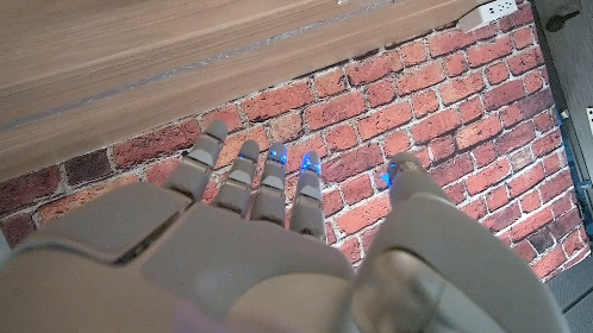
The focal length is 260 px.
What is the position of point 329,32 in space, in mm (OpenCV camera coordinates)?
(59, -224, 473)

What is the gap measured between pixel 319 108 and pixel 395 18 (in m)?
0.253

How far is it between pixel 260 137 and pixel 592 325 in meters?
2.102

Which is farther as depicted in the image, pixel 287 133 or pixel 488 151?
pixel 488 151

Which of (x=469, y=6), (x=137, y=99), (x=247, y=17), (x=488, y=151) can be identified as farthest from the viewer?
(x=488, y=151)

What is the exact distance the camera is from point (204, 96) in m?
0.533

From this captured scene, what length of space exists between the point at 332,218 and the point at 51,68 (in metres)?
0.595

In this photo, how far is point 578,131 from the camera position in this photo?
1730mm

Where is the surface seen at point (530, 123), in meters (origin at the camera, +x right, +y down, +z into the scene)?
(0.787, -0.136, 0.894)

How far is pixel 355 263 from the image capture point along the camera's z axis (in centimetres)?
71.9

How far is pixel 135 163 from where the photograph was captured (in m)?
0.581

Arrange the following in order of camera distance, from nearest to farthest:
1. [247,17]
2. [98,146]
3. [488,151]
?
1. [247,17]
2. [98,146]
3. [488,151]

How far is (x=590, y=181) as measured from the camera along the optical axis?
1770 millimetres

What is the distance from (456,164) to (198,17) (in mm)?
806

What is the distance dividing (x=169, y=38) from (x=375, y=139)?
57.6 cm

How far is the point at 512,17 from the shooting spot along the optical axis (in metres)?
0.877

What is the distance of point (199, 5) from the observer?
256 mm

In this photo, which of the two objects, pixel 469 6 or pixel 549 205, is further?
pixel 549 205

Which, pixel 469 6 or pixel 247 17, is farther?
pixel 469 6

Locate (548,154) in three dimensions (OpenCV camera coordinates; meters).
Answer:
(0.868, -0.041, 0.919)

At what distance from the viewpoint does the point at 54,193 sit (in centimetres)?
54.2

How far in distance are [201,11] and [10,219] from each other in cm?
58.9

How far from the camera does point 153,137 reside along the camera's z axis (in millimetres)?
592
